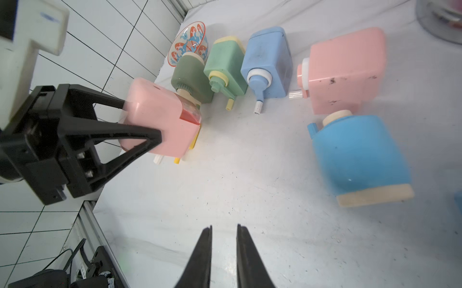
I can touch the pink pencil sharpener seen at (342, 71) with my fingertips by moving 0.116 meters right, 0.076 meters up and 0.112 meters forward.
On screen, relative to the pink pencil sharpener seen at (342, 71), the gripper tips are lower.
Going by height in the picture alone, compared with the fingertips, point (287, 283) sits lower.
